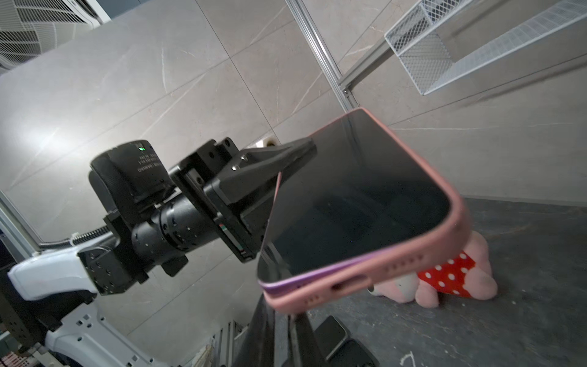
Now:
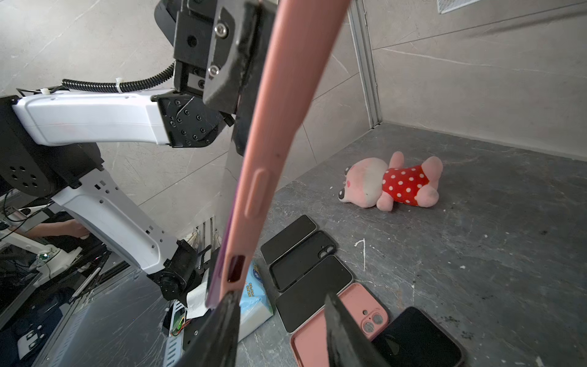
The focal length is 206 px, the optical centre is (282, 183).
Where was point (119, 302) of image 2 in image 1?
out of view
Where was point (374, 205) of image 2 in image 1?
[414, 300]
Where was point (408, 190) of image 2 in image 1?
[451, 276]
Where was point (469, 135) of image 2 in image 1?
[508, 197]
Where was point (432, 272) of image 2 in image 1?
out of view
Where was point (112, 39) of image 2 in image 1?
hidden
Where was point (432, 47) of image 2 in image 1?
[430, 120]
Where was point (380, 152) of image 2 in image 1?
hidden
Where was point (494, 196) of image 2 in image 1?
[581, 277]
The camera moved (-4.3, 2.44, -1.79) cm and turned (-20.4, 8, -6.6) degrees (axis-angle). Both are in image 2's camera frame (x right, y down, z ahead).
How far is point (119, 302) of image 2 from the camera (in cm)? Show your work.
In image 1: out of view, so can't triangulate
Depth by eye ≈ 61.4 cm
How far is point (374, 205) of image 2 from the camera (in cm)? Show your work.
In image 1: (414, 300)
Lens distortion: small, but non-square pixels can throw off triangulation
Depth by eye ≈ 48.0 cm
